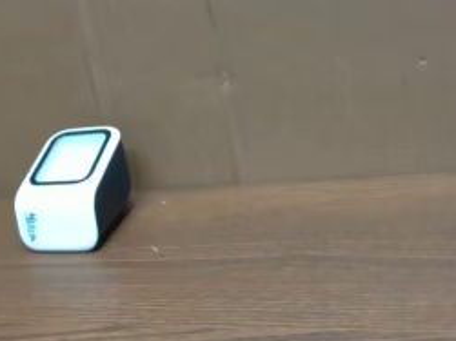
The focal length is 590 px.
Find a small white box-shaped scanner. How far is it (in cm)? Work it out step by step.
Location: (71, 202)
Endpoints: (19, 189), (129, 189)
Apparent size = 129 - 19 = 110 px
Real size ≈ 11.3 cm
Distance = focal length × real size / apparent size = 590 × 11.3 / 110 = 60.6 cm
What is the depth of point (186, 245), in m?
0.56
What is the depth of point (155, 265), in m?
0.53
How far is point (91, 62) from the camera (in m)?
0.66
